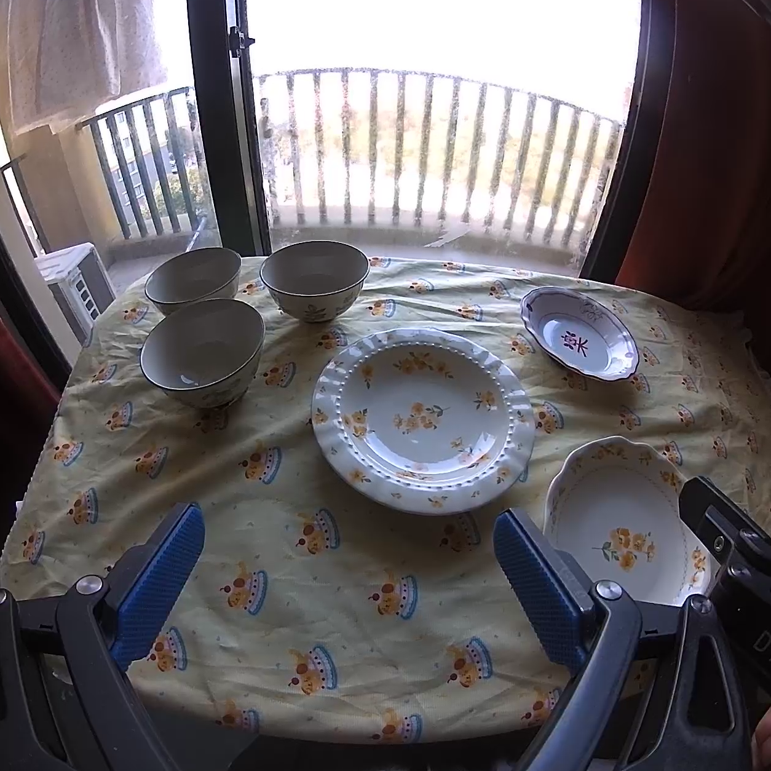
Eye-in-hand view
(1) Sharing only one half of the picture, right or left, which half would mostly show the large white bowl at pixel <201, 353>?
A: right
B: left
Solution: B
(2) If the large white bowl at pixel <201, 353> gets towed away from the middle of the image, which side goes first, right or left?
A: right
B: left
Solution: B
